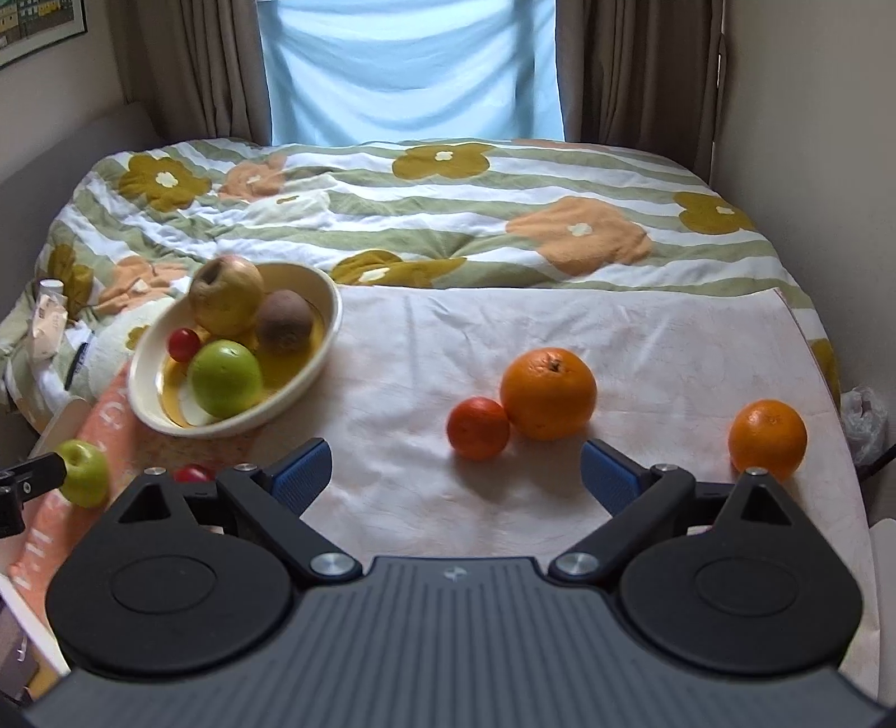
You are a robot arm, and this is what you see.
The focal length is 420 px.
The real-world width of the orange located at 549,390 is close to 5.7 cm.
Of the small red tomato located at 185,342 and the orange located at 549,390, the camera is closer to the orange.
